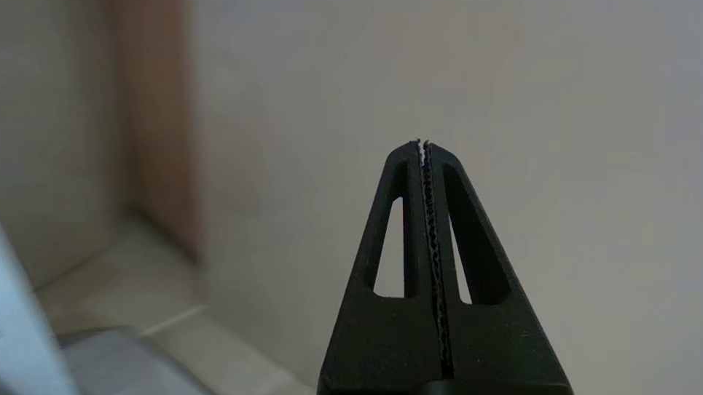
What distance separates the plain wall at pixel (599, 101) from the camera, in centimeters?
34.1 cm
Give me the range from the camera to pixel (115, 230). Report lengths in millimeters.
1112 mm
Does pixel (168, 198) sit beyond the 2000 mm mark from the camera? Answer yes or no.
no
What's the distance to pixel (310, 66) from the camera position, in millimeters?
499 mm
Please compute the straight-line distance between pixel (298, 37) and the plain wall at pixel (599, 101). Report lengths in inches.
11.8 in
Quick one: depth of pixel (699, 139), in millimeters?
316 mm
